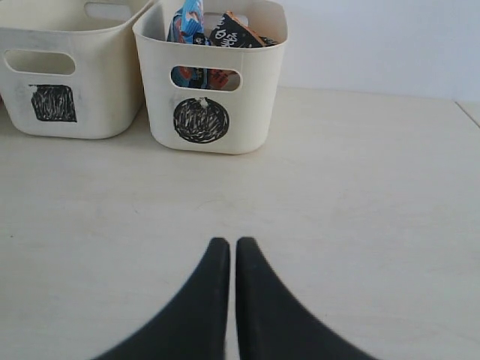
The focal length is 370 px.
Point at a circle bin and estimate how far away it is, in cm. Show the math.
Position in the image: (241, 110)
Edge pixels: (142, 77), (278, 77)
Span in pixels = 278 - 142 = 136 px
Real span ≈ 15.7 cm
Depth = focal length · real span / span in pixels = 370 · 15.7 / 136 = 42.7 cm
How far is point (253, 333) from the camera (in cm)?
6.7
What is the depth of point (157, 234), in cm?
36.0
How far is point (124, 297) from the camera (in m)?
0.303
